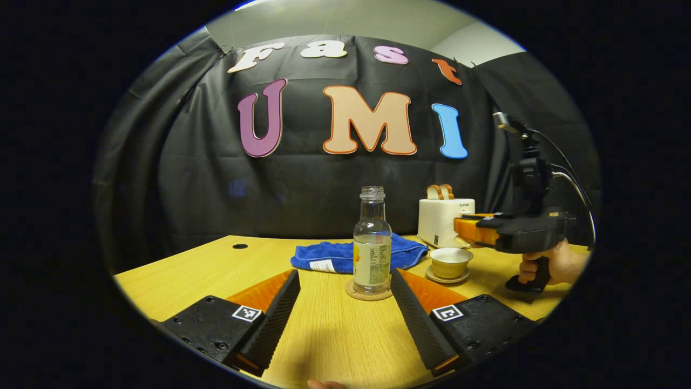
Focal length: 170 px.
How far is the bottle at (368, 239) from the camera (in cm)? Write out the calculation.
Actual size ≈ 5.9 cm
Endpoints: (354, 239), (391, 241)
Size in the image = √((391 − 354)² + (241 − 239)²) = 37 px
Distance from the camera = focal length × actual size / size in the image = 170 × 5.9 / 37 = 27.1 cm
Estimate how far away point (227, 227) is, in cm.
60.8
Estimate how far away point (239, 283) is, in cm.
26.8
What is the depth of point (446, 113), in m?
0.599
